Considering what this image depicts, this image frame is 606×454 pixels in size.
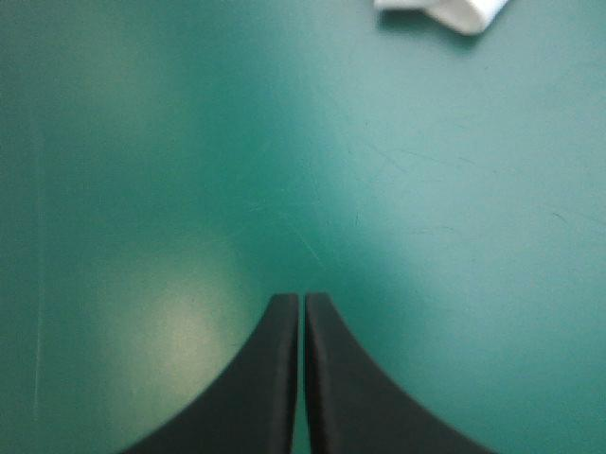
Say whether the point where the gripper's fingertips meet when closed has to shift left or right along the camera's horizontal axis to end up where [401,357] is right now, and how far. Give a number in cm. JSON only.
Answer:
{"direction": "right", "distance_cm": 5.7}

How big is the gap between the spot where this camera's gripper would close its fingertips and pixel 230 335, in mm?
178

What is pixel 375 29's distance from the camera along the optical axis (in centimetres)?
28.8

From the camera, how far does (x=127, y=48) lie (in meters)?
0.312

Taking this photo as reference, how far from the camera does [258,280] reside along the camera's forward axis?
0.286 metres

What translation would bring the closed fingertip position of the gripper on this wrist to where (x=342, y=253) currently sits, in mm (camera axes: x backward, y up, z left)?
(-160, 2, -24)

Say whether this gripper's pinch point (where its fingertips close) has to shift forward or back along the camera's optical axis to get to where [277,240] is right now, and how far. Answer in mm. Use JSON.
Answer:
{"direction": "forward", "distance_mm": 166}

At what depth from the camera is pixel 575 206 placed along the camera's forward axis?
0.867ft

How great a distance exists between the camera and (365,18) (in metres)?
0.289

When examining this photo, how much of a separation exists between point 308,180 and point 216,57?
0.100 m

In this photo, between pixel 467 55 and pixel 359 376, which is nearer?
pixel 359 376

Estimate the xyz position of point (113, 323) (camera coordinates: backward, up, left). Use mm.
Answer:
(-296, -75, 117)

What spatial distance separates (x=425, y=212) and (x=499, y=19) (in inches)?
4.83

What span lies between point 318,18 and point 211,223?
0.144 metres

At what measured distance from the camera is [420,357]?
0.268 meters

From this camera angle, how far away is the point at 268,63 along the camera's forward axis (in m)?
0.296

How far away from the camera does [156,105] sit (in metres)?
0.306

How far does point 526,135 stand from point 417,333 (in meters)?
0.130

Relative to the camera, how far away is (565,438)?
254 mm

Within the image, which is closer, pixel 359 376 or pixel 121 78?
pixel 359 376

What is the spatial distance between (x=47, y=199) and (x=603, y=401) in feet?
1.149

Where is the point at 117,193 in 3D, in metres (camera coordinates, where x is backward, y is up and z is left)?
(-0.305, 0.007, 0.117)

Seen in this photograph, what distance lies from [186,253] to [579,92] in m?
0.250

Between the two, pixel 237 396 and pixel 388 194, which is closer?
pixel 237 396

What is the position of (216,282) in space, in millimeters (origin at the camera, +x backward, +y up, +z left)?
(-290, -49, 51)
